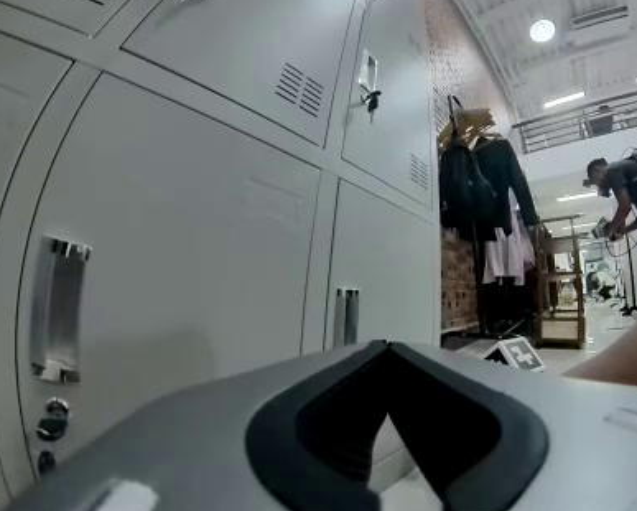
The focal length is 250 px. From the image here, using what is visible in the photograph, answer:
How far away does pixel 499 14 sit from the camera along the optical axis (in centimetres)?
210.4

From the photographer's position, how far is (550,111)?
2.768m

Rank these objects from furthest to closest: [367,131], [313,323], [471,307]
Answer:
1. [471,307]
2. [367,131]
3. [313,323]

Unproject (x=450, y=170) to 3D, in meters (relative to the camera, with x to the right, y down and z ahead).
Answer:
(0.634, -0.416, 1.051)

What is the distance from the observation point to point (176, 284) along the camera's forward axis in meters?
0.215

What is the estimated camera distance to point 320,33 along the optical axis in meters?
0.325

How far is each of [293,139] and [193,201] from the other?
0.142 metres

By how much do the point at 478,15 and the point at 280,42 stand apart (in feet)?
15.373

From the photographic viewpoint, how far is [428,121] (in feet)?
1.712

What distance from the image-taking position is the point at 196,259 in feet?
0.744

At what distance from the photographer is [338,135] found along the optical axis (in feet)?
1.103

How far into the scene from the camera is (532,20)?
189.4 cm

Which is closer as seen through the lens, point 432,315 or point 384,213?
point 384,213

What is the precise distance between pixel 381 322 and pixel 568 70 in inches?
213.57

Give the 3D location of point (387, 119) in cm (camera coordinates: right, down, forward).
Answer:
(12.1, -25.8, 41.4)

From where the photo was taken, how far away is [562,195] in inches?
105.34

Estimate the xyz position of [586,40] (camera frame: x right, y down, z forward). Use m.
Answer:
(4.125, -3.513, 1.572)

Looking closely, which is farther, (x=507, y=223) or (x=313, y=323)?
(x=507, y=223)

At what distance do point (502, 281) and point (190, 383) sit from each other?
67.22 inches

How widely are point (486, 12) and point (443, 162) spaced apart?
3951 millimetres

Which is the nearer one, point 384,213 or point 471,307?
point 384,213

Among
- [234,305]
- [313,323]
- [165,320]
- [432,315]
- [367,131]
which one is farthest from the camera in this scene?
[432,315]

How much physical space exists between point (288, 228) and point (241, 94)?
0.162 m
